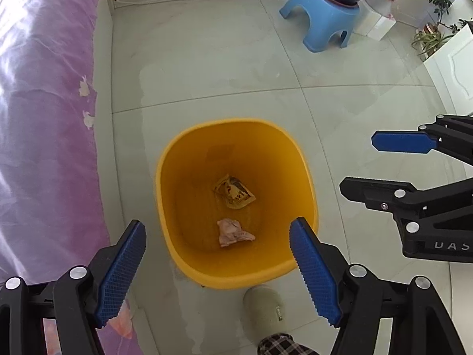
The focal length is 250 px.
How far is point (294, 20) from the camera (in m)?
0.928
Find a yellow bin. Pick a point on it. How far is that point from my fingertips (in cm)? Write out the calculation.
Where the fingertips would meet: at (217, 223), depth ≈ 13.1 cm
Yellow bin: at (255, 151), depth ≈ 42.2 cm
Ahead = object depth - fingertip depth = 42.2 - 13.1 = 29.1 cm
Right of the fingertips ≈ 6.5 cm
Down from the fingertips ≈ -4.8 cm
Straight-line distance = sqrt(ahead^2 + right^2 + down^2) = sqrt(29.1^2 + 6.5^2 + (-4.8)^2) = 30.2 cm
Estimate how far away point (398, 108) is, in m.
0.878
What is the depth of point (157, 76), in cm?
76.2
